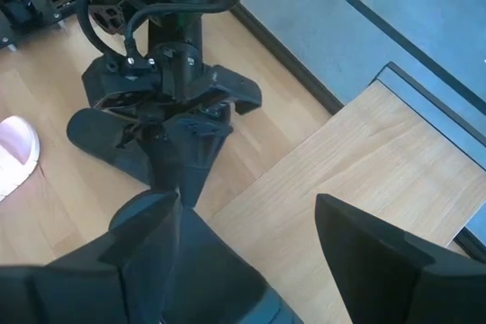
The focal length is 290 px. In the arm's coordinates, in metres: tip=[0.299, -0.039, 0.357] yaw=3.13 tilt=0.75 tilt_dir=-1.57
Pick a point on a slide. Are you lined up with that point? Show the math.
Slide: pixel (202, 252)
Spot straight below the gripper: (240, 253)
Error right in the image ≈ -0.036 m
Error up in the image ≈ 0.001 m
Image right, in the arm's axes = (cos(yaw), sin(yaw)) = (cos(3.13), sin(3.13)) = (-1.000, 0.012)
Image up, in the arm's axes = (-sin(yaw), cos(yaw)) = (-0.012, -1.000)
Move = error right × image right + error up × image up = -0.036 × (-1.000, 0.012) + 0.001 × (-0.012, -1.000) = (0.036, -0.001) m
Goal = tip + move = (0.299, -0.039) + (0.036, -0.001) = (0.335, -0.040) m
Distance to move = √(0.036² + (-0.001)²) = 0.036 m
Lined up (within 0.02 m)? 0.036 ≥ 0.02, so no
